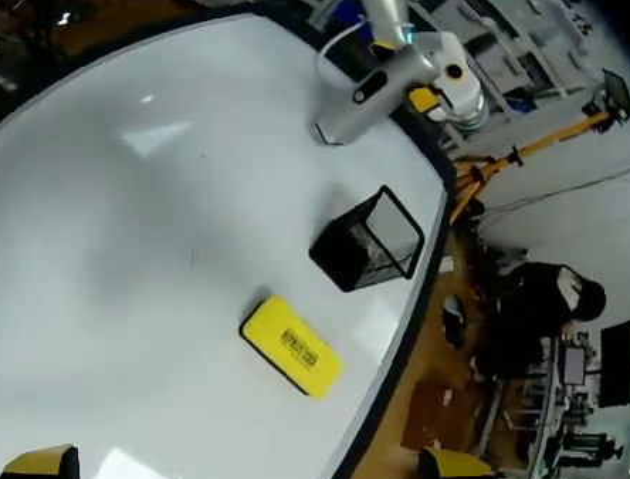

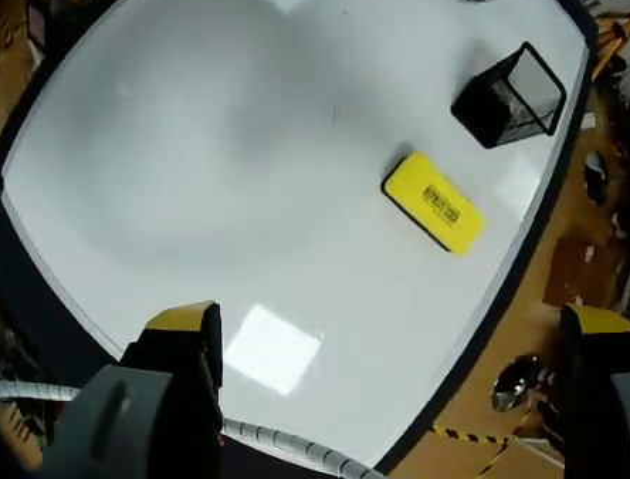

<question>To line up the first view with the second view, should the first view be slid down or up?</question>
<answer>up</answer>
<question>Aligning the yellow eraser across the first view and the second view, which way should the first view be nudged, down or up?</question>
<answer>up</answer>
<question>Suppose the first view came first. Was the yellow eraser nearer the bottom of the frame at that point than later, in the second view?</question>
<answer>yes</answer>
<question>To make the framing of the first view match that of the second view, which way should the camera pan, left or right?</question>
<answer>left</answer>
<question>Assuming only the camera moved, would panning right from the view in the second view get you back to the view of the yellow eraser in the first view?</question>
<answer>yes</answer>
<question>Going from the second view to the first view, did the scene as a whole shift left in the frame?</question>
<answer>yes</answer>
